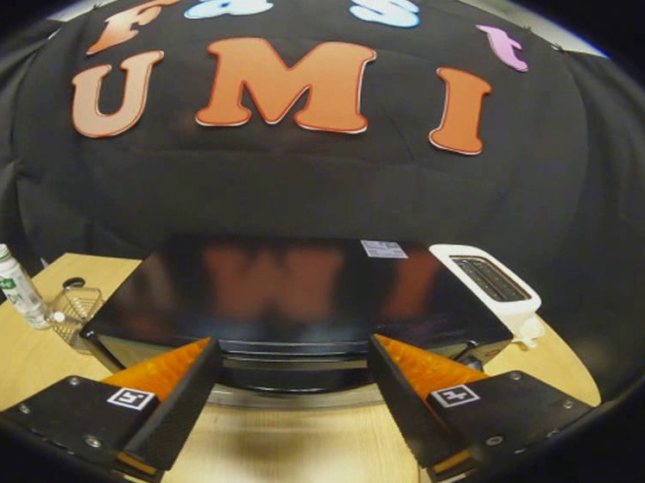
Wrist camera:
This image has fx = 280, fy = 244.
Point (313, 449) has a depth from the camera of 23.2 centimetres.
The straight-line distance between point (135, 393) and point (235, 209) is 51.4 centimetres.
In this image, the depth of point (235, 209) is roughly 55.1 centimetres.
